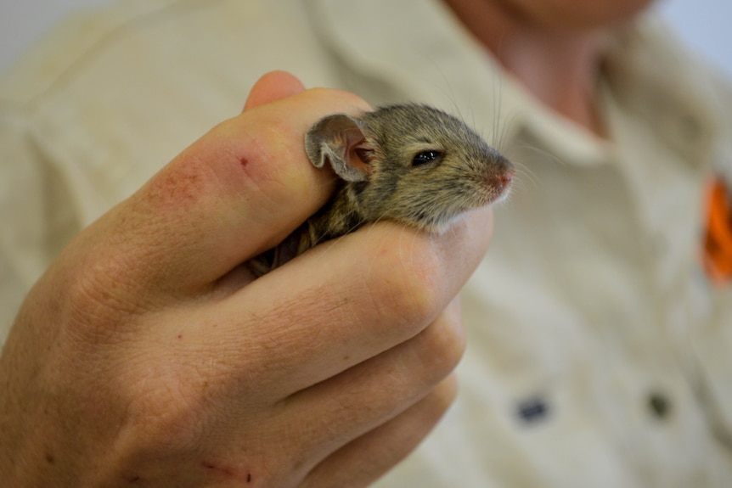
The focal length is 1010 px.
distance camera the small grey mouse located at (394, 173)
Approximately 7.8 in.
